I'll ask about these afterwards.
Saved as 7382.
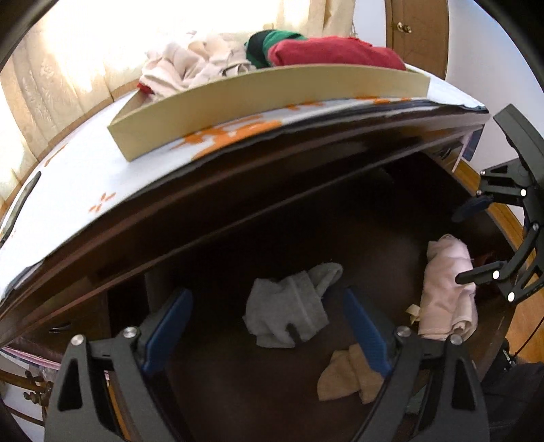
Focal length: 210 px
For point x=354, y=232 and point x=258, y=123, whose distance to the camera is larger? point x=354, y=232
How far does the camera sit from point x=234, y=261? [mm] 226 mm
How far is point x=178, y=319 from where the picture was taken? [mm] 91 mm
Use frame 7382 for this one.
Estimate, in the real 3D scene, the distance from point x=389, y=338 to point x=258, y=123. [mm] 115 mm
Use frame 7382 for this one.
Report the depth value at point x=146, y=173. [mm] 86 mm
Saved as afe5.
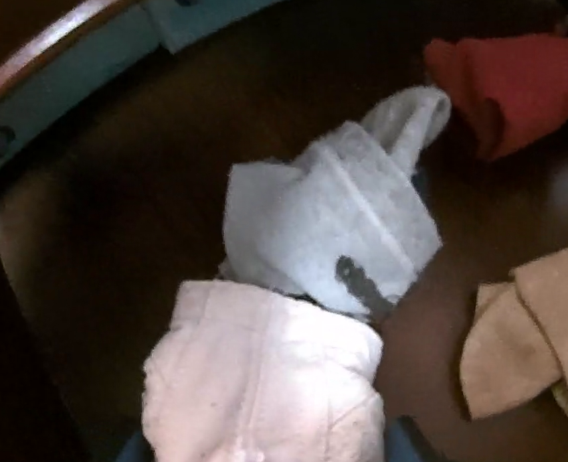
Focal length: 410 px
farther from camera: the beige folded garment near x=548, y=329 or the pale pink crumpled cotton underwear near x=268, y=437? the beige folded garment
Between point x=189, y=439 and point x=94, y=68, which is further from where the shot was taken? point x=94, y=68
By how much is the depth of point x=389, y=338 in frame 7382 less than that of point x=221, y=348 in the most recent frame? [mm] 36 mm
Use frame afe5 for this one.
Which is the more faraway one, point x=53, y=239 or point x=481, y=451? point x=53, y=239
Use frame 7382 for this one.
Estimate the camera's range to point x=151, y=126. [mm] 93 mm
